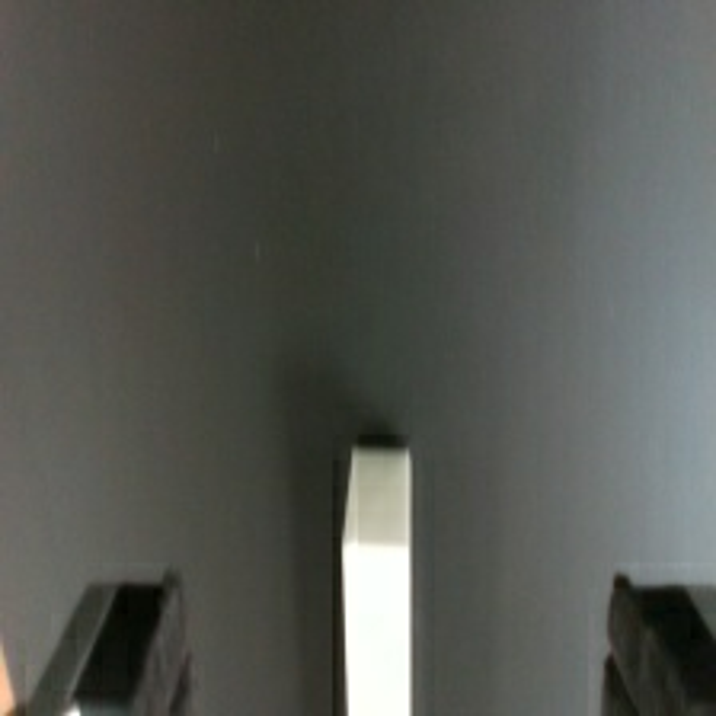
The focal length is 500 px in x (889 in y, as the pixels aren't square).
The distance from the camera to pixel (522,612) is 0.20 meters.
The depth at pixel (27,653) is 0.23 meters.
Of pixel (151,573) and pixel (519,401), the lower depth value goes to pixel (519,401).
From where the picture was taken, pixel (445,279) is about 0.17 meters away.
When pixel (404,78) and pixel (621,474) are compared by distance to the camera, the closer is pixel (404,78).
